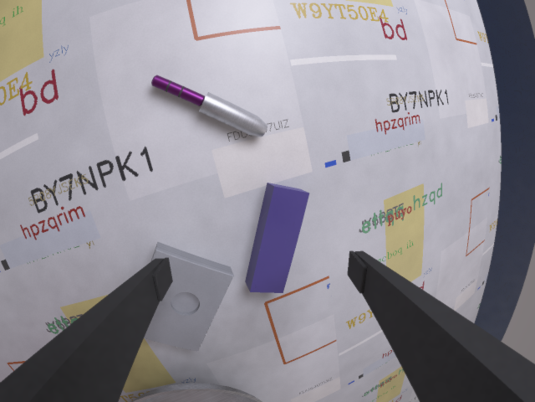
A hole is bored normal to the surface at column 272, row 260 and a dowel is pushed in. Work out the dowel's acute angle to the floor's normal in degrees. approx. 0°
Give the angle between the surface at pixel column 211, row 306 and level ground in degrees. approx. 0°
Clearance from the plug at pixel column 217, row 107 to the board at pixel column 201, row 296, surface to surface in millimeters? approx. 77 mm
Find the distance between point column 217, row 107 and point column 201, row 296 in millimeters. approx. 107 mm
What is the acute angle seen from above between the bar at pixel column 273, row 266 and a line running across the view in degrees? approx. 77°
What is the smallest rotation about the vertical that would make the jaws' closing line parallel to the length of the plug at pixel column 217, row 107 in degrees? approx. 27°
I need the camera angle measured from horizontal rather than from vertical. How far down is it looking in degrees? approx. 68°
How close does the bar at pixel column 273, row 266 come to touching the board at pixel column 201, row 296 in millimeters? approx. 12 mm
